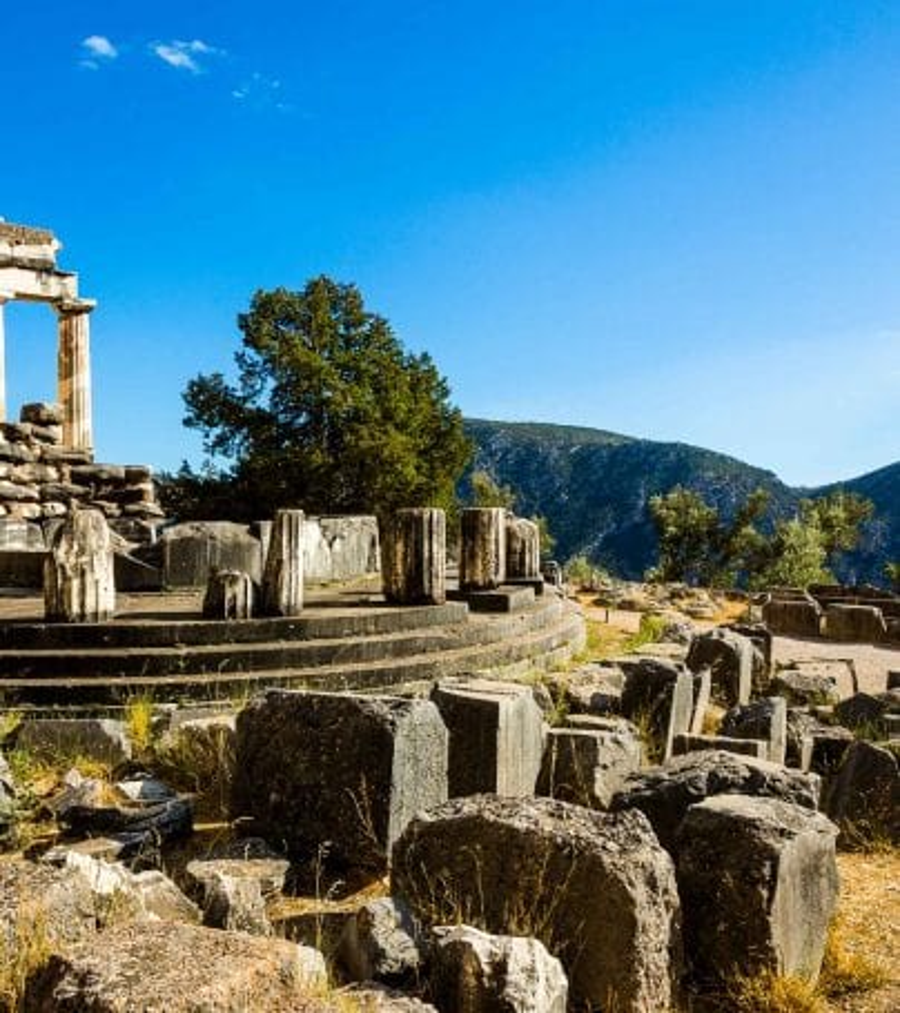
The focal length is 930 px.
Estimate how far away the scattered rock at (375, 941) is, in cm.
316.6
